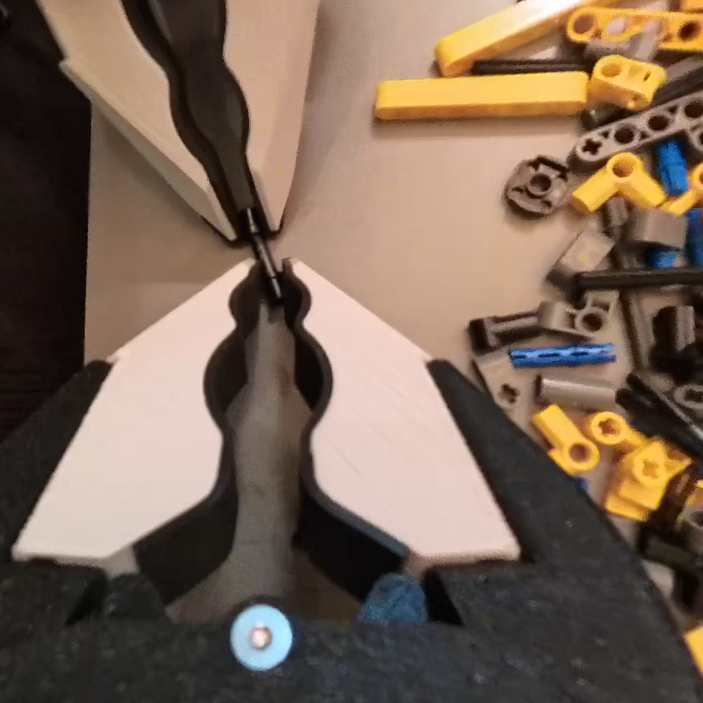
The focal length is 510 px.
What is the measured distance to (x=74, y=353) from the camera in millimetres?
176

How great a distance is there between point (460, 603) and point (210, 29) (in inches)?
7.16

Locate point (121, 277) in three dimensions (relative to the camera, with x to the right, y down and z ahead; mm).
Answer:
(-78, -25, 160)

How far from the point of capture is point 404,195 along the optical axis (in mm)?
151

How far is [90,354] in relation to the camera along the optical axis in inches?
6.25

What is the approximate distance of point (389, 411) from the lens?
8.8cm

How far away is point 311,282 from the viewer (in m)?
0.120

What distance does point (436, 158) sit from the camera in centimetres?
15.1

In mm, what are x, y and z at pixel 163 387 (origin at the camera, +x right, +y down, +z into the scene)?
(-33, 6, 86)

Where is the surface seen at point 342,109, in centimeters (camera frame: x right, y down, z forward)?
(-0.4, -7.6, 15.5)

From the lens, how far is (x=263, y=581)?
0.149 metres

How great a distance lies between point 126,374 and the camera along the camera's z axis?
88mm

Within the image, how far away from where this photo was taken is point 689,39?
140 mm
